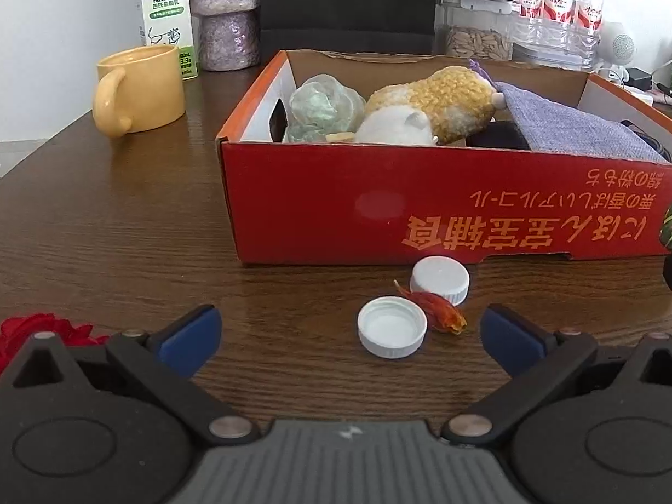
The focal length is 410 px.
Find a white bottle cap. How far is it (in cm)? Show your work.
Pixel: (437, 275)
Endpoints: (413, 268), (468, 287)
Size in the image = √((468 − 413)² + (287 − 268)²) = 58 px
Physical size ≈ 2.9 cm
Depth = focal length × physical size ÷ size in the image = 410 × 2.9 ÷ 58 = 20.5 cm
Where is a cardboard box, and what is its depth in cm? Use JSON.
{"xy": [322, 203], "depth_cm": 19.0}
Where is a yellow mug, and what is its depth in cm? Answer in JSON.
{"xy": [139, 92], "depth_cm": 35.8}
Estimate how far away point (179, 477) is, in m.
0.044
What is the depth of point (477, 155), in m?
0.176
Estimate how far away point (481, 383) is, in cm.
15.4
